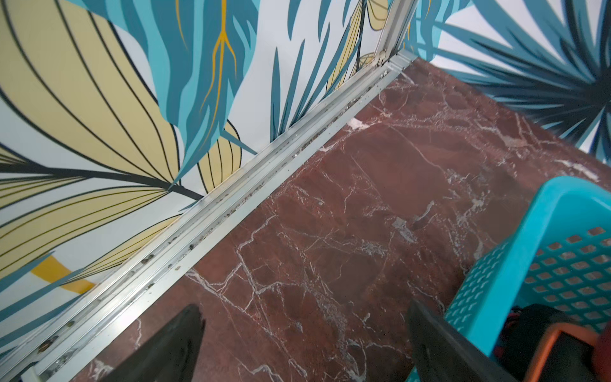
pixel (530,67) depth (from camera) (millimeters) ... 326
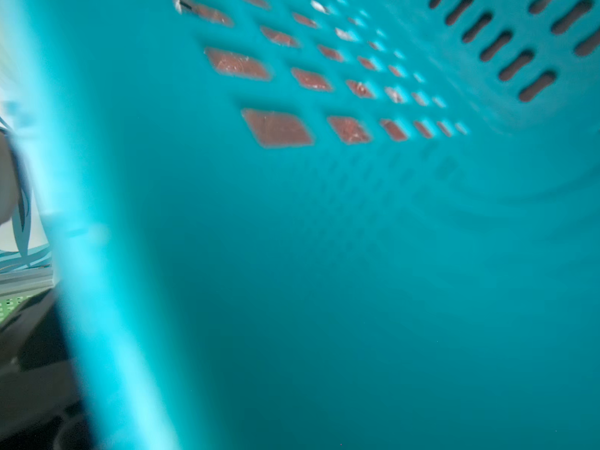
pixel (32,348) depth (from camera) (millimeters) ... 97
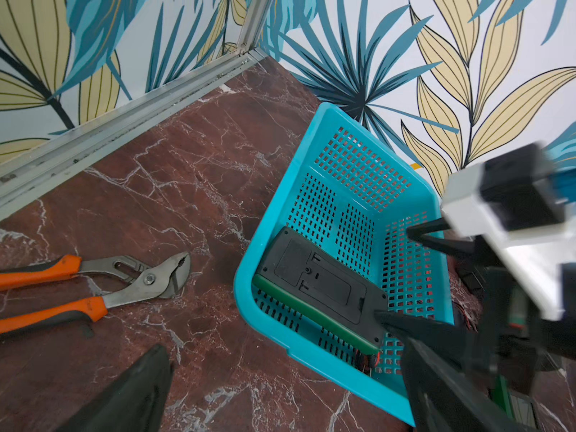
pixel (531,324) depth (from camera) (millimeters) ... 146
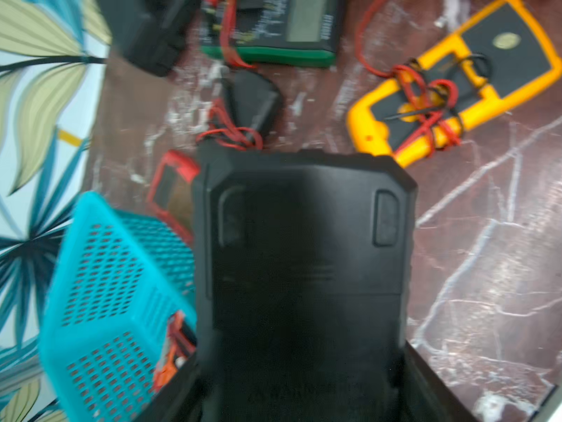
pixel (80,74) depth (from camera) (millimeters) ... 461
